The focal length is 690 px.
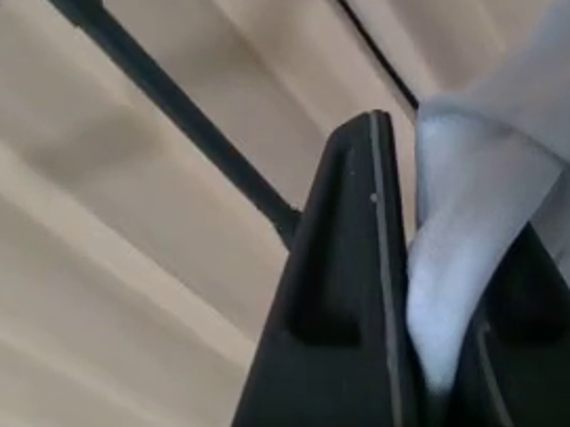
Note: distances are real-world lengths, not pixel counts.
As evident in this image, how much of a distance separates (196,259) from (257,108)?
23.8 centimetres

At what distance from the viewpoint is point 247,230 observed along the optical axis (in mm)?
872

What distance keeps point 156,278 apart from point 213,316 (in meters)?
0.110

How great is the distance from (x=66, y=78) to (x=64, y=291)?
0.326 meters

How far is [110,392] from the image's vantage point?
106.6cm

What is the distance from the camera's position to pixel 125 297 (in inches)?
36.59

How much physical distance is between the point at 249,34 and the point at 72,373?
23.43 inches

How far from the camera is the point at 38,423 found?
1.101 m

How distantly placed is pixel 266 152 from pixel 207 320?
300 millimetres

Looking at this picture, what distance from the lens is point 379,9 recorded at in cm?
69.9

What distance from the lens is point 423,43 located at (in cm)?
74.0

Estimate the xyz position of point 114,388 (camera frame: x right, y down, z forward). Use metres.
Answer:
(-0.249, 0.257, 1.064)

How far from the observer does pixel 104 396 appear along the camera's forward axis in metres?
1.071

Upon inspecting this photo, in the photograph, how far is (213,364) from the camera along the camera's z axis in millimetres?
1050

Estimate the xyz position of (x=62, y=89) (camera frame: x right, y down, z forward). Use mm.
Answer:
(-223, -127, 707)

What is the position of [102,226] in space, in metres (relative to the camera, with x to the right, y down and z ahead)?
(-0.216, 0.013, 0.847)

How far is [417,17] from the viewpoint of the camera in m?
0.723

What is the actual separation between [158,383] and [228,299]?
0.691ft
